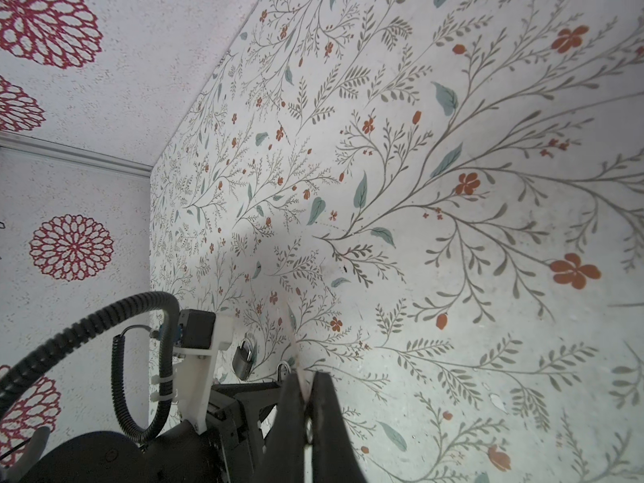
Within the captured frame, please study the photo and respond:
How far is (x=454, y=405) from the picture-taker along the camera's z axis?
7.70 inches

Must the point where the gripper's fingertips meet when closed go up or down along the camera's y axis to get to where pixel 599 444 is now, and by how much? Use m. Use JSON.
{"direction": "down", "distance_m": 0.049}

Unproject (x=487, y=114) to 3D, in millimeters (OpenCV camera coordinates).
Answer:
(114, -82, 190)

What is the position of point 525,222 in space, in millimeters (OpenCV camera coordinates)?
(125, -11, 173)

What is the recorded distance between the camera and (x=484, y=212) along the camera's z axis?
0.188 meters

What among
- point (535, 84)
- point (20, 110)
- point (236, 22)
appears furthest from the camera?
point (20, 110)

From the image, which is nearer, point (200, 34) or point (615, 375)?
point (615, 375)

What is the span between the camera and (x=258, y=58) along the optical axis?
404 millimetres

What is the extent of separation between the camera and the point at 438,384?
0.666 feet

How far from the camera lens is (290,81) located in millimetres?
345

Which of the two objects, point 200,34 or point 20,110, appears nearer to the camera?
point 200,34

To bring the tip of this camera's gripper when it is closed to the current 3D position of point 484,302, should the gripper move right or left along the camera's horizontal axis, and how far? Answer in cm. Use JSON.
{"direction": "right", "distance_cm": 11.3}

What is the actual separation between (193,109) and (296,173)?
41.5cm

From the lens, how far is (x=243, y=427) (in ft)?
0.767

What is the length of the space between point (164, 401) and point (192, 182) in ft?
1.461

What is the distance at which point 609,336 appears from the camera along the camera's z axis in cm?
14.7

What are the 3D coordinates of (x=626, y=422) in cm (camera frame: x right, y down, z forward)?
(15.0, 8.4, 14.2)

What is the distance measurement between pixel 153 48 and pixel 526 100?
62.7 centimetres

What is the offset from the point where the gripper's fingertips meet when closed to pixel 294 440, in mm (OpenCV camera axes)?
(-1, -3, -29)

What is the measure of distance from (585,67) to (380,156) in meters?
0.132

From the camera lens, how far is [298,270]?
1.035 ft

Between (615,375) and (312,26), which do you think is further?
(312,26)

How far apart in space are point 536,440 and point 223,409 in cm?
21.8

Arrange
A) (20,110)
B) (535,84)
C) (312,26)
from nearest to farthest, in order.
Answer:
(535,84), (312,26), (20,110)

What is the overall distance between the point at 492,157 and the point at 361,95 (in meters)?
0.136

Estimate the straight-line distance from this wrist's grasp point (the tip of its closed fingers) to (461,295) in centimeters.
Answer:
14.5

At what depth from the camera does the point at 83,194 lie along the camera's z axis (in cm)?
73.3
